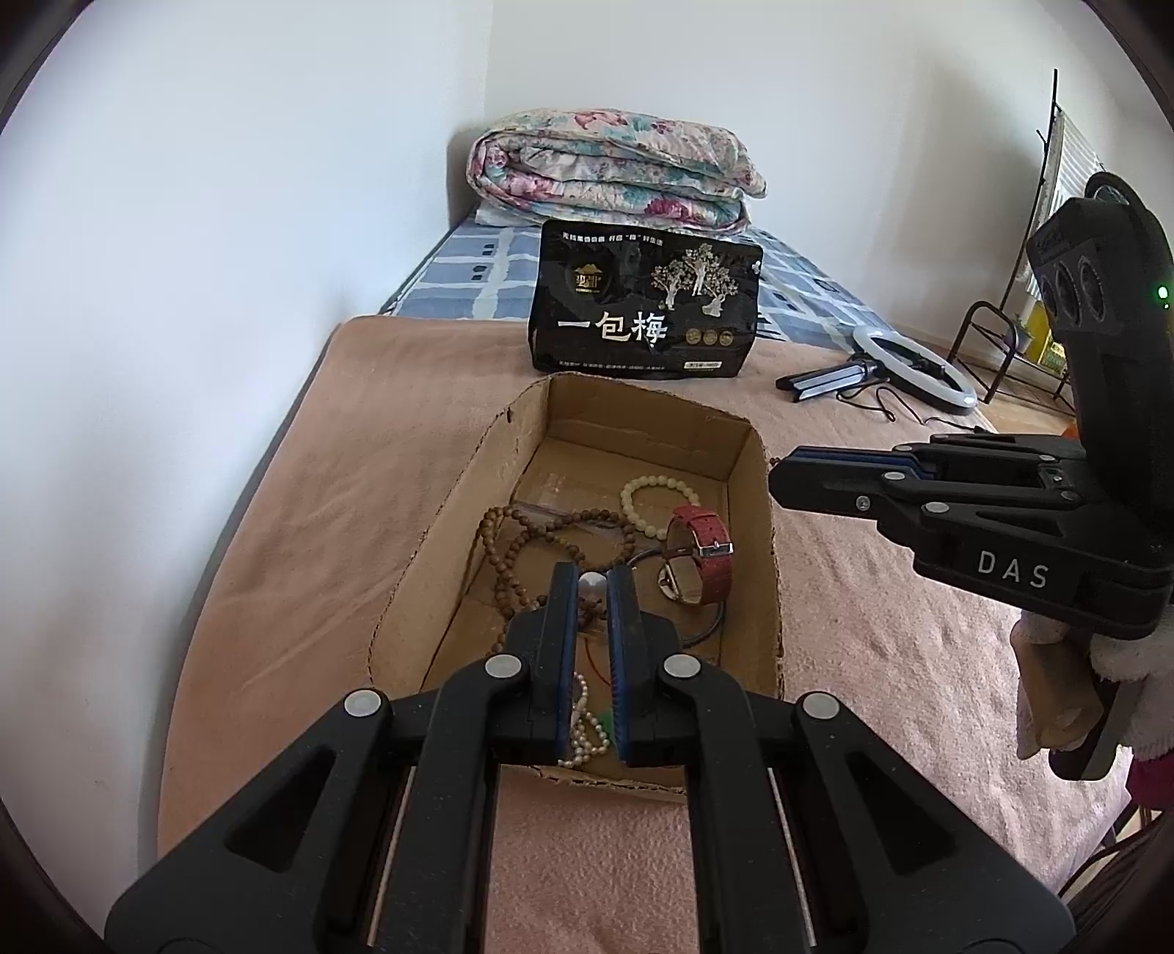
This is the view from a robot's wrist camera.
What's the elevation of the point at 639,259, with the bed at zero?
The point at 639,259 is 11.8 cm above the bed.
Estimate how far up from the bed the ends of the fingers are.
The tool tip's height over the bed is 12.5 cm.
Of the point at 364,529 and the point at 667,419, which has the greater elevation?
The one that's higher is the point at 667,419.
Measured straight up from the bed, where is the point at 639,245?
Relative to the bed, the height of the point at 639,245 is 13.1 cm.
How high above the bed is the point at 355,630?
The point at 355,630 is 0.0 cm above the bed.
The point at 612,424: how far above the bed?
The point at 612,424 is 2.4 cm above the bed.
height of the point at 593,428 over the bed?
The point at 593,428 is 1.7 cm above the bed.
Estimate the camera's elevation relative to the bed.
The camera is 23.8 cm above the bed.
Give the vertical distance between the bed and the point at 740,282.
The point at 740,282 is 10.5 cm above the bed.
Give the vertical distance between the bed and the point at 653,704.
Relative to the bed, the height of the point at 653,704 is 15.9 cm.
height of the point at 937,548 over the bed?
The point at 937,548 is 17.2 cm above the bed.
